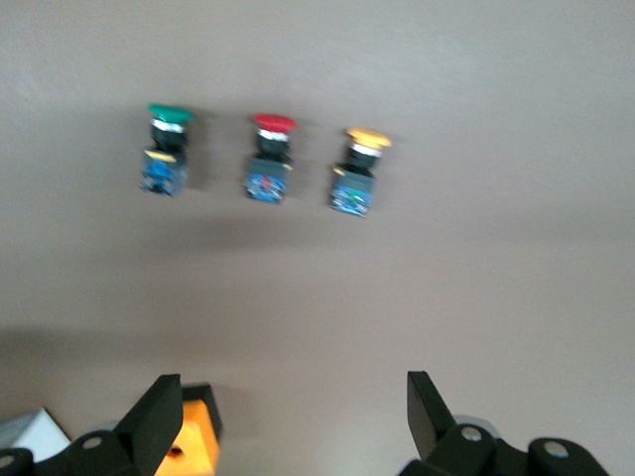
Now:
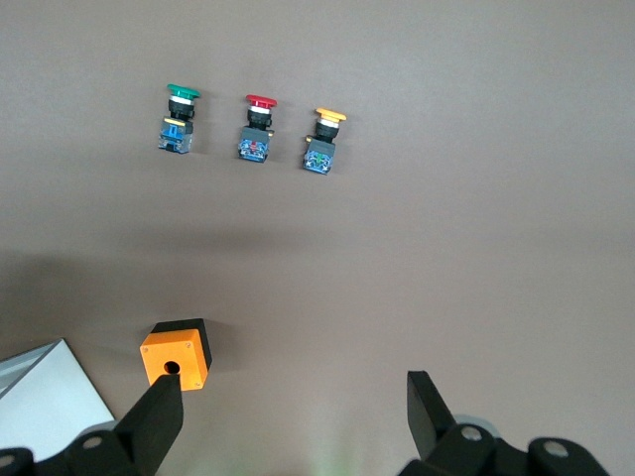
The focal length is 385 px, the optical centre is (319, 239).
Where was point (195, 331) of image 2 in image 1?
[201, 404]
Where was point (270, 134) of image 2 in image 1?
[287, 165]
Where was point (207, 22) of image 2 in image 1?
[198, 15]
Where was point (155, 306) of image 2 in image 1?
[151, 371]
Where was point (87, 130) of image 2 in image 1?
[50, 164]
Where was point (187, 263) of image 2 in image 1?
[187, 321]
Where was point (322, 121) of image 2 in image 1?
[356, 146]
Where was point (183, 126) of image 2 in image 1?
[171, 161]
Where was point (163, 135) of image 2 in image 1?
[146, 172]
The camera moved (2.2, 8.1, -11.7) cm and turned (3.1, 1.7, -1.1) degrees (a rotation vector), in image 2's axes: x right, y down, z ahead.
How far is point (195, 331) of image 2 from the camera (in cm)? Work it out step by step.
In image 1: (201, 404)
Lens distortion: small
With the camera's turn undone = (201, 404) rotated by (-3.1, -1.7, 1.1) degrees = (182, 429)
Shift in y = 429 - 331 = 98 px
Pixels from centre = 429 - 239 = 190 px
Depth = (focal length × move down - pixels from centre × move ahead) / shift = (385 × 8.1 - 190 × (-11.7)) / 98 = (3118.5 - (-2223)) / 98 = 5341.5 / 98 = 54.5 cm
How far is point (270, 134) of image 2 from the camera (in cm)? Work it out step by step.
In image 1: (287, 165)
Lens distortion: small
With the camera's turn undone = (287, 165) rotated by (-3.1, -1.7, 1.1) degrees = (277, 186)
Shift in y = 186 - 134 = 52 px
Pixels from centre = 186 - 239 = -53 px
Depth = (focal length × move down - pixels from centre × move ahead) / shift = (385 × 8.1 - (-53) × (-11.7)) / 52 = (3118.5 - 620.1) / 52 = 2498.4 / 52 = 48.0 cm
